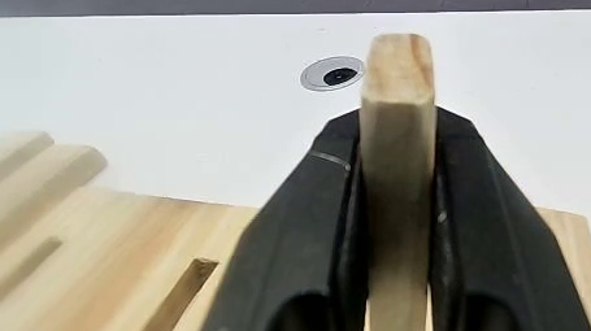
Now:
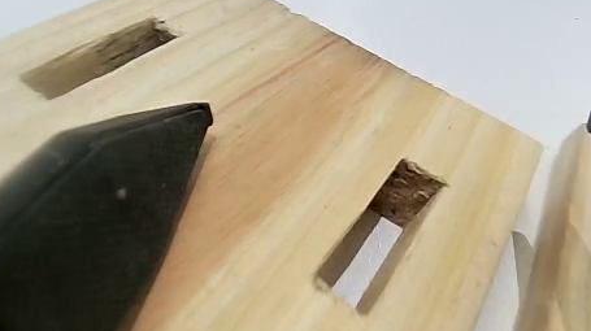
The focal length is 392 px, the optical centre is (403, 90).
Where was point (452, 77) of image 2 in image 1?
[533, 189]
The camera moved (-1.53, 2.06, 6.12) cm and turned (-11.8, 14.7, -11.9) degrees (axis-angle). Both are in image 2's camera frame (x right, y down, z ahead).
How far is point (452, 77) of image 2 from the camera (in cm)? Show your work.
In image 1: (533, 189)
Lens distortion: small
Corrected for the turn = (533, 189) rotated by (11.8, -14.7, 11.9) degrees = (413, 117)
Shift in y = 117 - 77 = 40 px
Pixels from centre = 117 - 90 = 27 px
Depth = (focal length · move down - pixels from centre · move ahead) / shift = (392 · 2.06 - 27 · 6.12) / 40 = (807.52 - 165.24) / 40 = 642.28 / 40 = 16.1 cm
